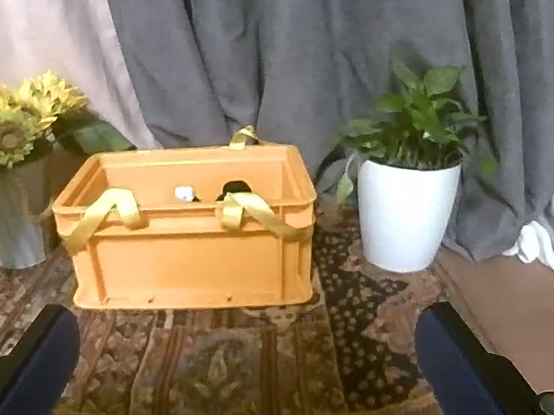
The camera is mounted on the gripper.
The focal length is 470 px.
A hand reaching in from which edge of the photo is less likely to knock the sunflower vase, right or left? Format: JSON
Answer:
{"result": "right"}
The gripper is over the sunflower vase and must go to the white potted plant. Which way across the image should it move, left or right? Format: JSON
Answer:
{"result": "right"}
